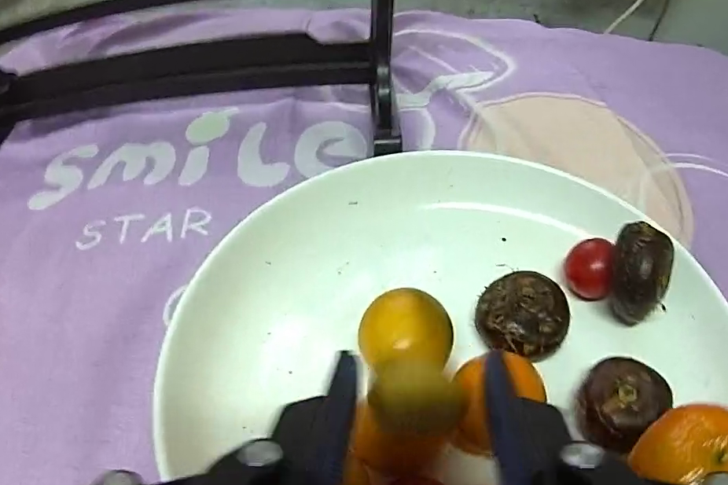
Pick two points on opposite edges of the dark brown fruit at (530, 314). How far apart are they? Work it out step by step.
Actual size ≈ 4.1 cm
Edge pixels: (479, 300), (568, 325)
Size in pixels = √((568 − 479)² + (325 − 300)²) = 92 px
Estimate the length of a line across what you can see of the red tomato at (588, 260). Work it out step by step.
Actual size ≈ 2.9 cm
Edge pixels: (585, 298), (590, 238)
Size in pixels = √((590 − 585)² + (298 − 238)²) = 60 px
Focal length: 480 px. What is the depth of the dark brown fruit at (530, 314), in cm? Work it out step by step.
Depth = focal length × actual size / size in pixels = 480 × 4.1 / 92 = 21.4 cm
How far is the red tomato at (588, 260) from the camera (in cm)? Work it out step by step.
Depth = focal length × actual size / size in pixels = 480 × 2.9 / 60 = 23.2 cm
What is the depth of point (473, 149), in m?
0.305
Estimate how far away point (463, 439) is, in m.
0.168
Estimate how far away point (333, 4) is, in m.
0.839
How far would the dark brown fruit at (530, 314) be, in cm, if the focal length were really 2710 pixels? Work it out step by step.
Depth = focal length × actual size / size in pixels = 2710 × 4.1 / 92 = 120.8 cm
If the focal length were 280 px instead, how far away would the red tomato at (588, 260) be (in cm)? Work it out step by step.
Depth = focal length × actual size / size in pixels = 280 × 2.9 / 60 = 13.5 cm
